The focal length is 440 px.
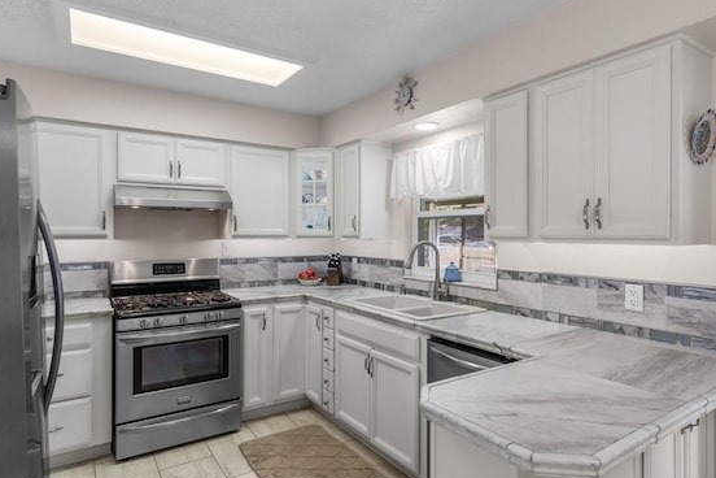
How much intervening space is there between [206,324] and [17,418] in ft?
6.10

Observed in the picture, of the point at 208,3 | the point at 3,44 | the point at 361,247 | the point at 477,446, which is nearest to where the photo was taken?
the point at 477,446

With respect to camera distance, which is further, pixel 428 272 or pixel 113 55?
pixel 428 272

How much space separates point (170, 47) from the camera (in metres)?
2.92

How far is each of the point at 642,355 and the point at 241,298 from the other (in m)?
2.59

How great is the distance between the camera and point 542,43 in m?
2.15

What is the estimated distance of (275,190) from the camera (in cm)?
395

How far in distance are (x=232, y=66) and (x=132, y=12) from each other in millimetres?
957

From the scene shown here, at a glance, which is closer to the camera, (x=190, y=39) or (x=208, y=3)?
(x=208, y=3)

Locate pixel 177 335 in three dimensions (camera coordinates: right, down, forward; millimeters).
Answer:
(-1209, 648, 3001)

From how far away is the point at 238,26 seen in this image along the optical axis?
2401 millimetres

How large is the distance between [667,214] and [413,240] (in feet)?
6.71

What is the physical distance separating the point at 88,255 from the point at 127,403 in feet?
3.86

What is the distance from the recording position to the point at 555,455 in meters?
0.96

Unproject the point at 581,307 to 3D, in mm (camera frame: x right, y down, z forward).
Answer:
(1160, 353, 2237)

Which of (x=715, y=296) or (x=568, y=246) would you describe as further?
(x=568, y=246)

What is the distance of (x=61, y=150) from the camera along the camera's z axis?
3.11 meters

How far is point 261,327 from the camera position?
3.37 metres

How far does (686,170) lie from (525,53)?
0.98 m

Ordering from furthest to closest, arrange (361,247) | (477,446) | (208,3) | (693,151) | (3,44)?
(361,247) > (3,44) > (208,3) > (693,151) > (477,446)

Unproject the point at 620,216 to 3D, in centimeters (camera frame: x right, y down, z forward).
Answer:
(111, -10, 182)

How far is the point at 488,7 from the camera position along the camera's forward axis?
213cm

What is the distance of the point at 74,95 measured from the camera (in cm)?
316
